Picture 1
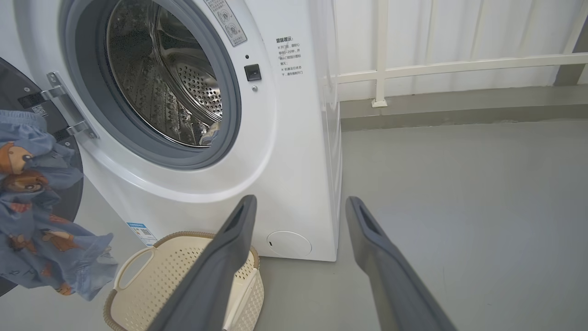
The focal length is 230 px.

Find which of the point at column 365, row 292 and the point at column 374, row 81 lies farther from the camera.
The point at column 374, row 81
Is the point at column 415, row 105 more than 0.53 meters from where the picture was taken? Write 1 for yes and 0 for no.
1
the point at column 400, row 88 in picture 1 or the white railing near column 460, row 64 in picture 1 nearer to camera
The white railing near column 460, row 64 in picture 1
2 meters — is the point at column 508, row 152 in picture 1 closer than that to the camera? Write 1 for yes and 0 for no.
1
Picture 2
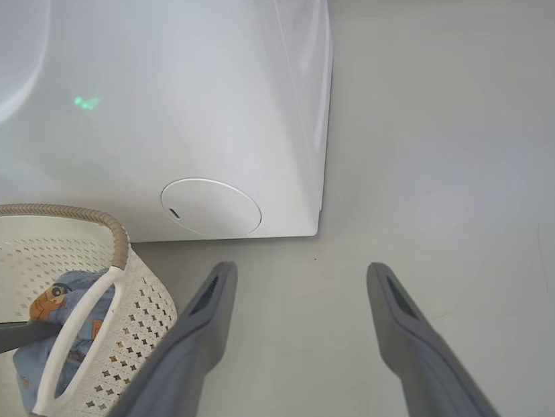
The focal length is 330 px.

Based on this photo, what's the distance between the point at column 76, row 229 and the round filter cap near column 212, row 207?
0.144 meters
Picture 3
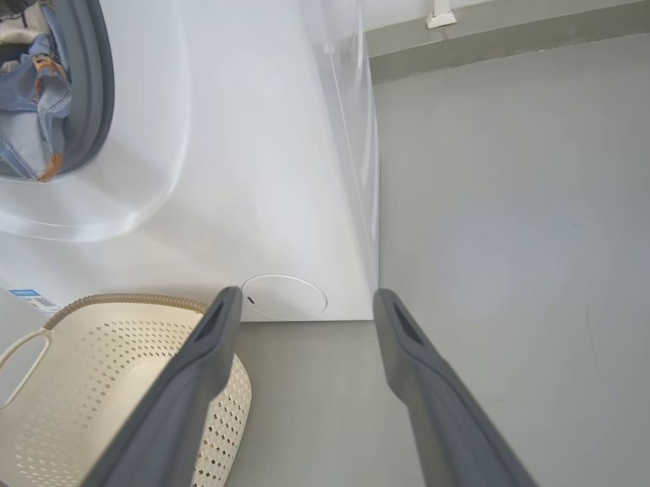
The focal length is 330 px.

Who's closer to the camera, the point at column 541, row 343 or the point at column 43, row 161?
The point at column 43, row 161
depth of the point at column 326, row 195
0.267 meters
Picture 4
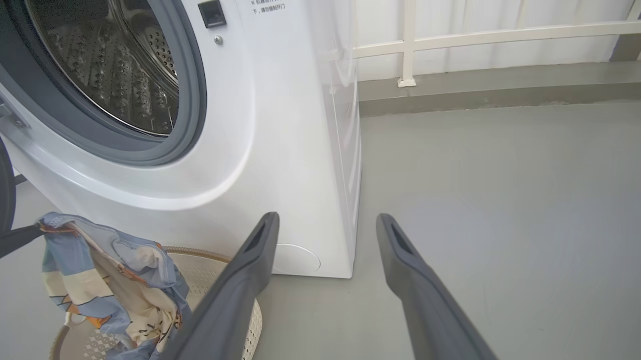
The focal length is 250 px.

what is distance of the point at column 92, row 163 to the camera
0.384 meters
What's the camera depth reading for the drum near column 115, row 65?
0.537 meters
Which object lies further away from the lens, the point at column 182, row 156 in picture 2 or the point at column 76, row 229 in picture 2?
The point at column 76, row 229 in picture 2
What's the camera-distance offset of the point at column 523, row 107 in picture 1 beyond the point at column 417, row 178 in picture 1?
0.115 meters
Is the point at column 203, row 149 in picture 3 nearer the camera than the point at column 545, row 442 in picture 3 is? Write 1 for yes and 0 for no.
1
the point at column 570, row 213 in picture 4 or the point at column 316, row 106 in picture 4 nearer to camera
The point at column 316, row 106 in picture 4
